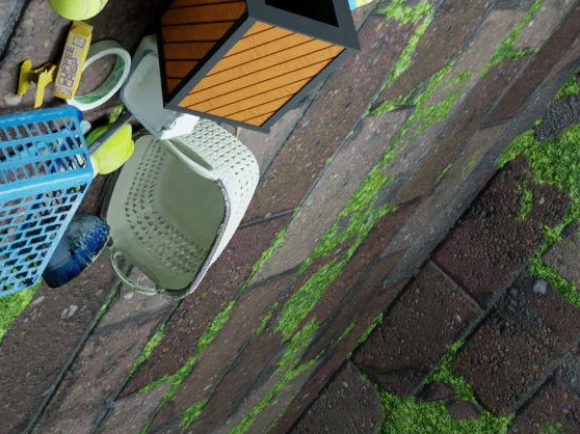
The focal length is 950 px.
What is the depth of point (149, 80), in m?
1.097
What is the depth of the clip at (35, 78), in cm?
104.4
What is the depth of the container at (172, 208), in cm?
131.9
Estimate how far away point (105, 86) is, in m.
1.107
